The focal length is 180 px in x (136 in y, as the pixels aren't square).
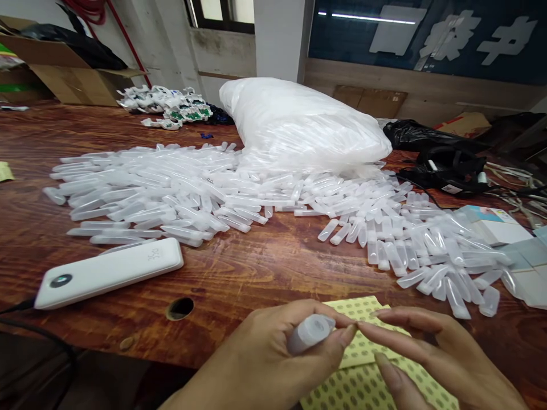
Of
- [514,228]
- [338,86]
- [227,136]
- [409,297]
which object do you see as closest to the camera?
[409,297]

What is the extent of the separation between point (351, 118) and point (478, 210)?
0.421 meters

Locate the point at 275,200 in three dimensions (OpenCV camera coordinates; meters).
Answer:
(0.008, -0.012, 0.410)

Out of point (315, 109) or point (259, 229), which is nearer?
point (259, 229)

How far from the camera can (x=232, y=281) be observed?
0.288 m

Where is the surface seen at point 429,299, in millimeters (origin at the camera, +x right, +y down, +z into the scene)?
(247, 199, 256)

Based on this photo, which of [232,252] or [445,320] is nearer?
[445,320]

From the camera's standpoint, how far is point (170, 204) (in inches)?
15.14

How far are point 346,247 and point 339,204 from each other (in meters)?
0.124

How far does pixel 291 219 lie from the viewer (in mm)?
389

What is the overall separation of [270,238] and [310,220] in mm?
104

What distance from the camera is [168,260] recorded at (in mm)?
291

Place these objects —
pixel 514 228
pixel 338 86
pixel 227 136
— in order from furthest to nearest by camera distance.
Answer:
pixel 338 86
pixel 227 136
pixel 514 228

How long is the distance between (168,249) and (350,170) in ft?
1.524

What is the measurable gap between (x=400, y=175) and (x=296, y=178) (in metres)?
0.356

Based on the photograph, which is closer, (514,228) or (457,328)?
(457,328)

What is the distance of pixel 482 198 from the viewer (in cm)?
46.1

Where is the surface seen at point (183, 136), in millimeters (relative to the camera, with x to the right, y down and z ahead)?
(-331, -340, 721)

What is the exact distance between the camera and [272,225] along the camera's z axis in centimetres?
37.6

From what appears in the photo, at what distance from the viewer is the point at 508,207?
1.429 feet

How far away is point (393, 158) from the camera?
66.0 cm

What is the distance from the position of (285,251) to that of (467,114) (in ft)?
7.717

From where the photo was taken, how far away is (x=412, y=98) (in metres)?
1.480
